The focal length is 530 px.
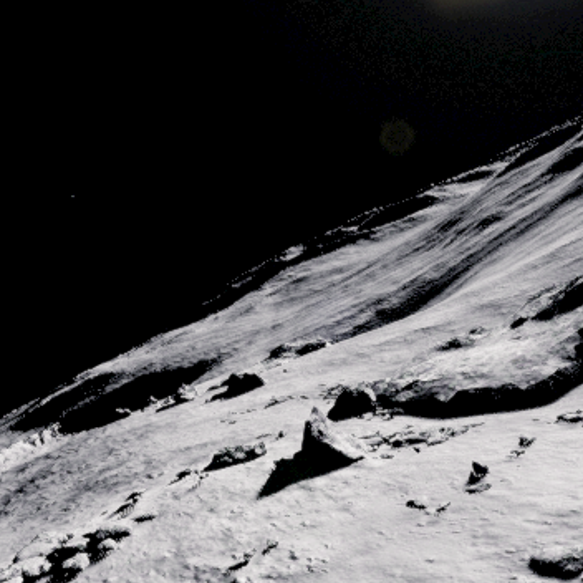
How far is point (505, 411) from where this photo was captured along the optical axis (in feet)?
109

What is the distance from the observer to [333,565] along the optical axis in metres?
19.7

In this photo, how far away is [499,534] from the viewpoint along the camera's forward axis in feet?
59.6

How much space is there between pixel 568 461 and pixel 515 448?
12.0ft

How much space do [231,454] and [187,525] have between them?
8.32m

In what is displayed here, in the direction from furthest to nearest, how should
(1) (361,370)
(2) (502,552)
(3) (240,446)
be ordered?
(1) (361,370) → (3) (240,446) → (2) (502,552)

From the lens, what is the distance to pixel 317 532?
883 inches

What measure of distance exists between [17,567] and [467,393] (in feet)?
85.5

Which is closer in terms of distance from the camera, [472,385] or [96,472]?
[472,385]

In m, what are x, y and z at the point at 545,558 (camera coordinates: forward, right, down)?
(15.73, 7.53, 7.70)

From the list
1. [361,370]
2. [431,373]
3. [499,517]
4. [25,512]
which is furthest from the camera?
[361,370]

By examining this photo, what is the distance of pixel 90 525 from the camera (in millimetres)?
31306

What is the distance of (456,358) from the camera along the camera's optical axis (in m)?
47.9

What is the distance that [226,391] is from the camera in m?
82.5

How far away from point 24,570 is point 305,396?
35084 mm

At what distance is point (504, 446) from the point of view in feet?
86.2

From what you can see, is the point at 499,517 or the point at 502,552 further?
the point at 499,517

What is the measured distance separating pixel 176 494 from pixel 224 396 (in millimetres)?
46094

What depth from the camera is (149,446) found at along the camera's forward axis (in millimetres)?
56788

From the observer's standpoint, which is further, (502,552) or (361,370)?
(361,370)

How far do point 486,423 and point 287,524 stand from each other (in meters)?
14.3

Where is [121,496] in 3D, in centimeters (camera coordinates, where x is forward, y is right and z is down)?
(4098, -1105, 1360)

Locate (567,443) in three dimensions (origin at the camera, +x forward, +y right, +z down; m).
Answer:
(24.16, 12.93, 6.98)
